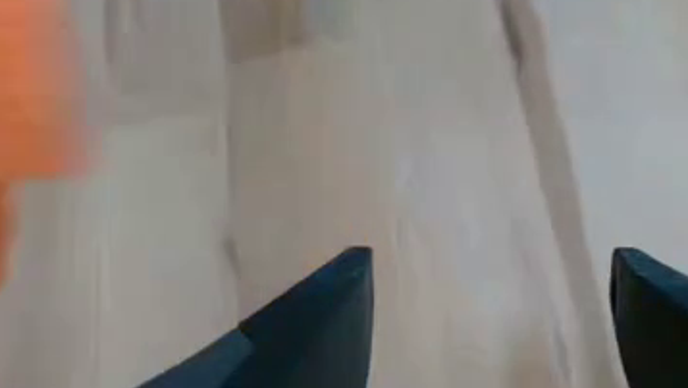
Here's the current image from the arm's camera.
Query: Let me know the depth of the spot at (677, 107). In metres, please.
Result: 0.158 m
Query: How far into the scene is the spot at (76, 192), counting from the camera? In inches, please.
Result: 8.3 in
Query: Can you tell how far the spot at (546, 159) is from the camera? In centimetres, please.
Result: 16.6 cm
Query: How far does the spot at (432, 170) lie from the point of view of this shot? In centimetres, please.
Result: 17.5 cm
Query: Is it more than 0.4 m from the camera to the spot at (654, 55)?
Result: nope
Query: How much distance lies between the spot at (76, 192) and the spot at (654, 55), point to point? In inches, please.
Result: 7.2 in
